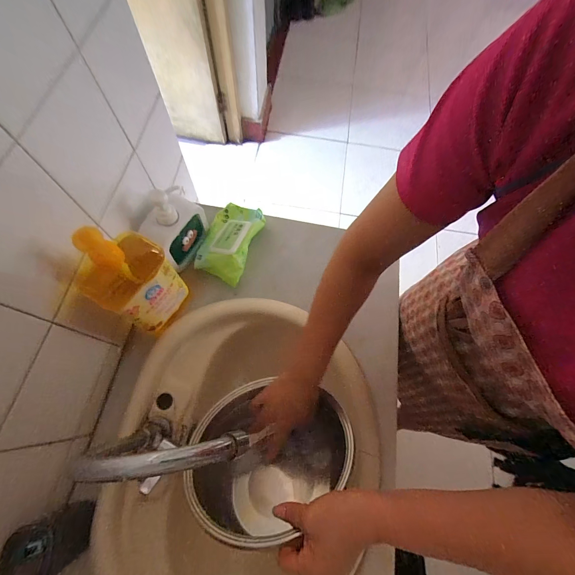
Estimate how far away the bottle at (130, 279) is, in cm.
43.7
